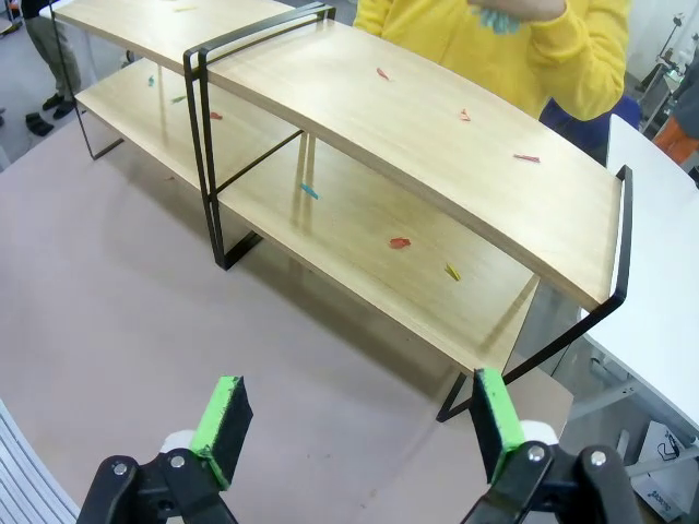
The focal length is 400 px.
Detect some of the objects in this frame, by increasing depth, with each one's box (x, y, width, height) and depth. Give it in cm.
wooden shelf: [210, 21, 411, 289], 31.6 cm
wooden shelf: [55, 0, 238, 73], 36.1 cm
wooden shelf: [220, 139, 318, 233], 47.1 cm
red candy wrapper: [390, 237, 21, 12], 47.5 cm
wooden shelf: [78, 59, 218, 129], 55.7 cm
white table: [572, 116, 127, 318], 66.8 cm
black shoe: [25, 112, 29, 24], 176.8 cm
black shoe: [42, 94, 22, 17], 187.9 cm
black shoe: [54, 100, 21, 20], 188.7 cm

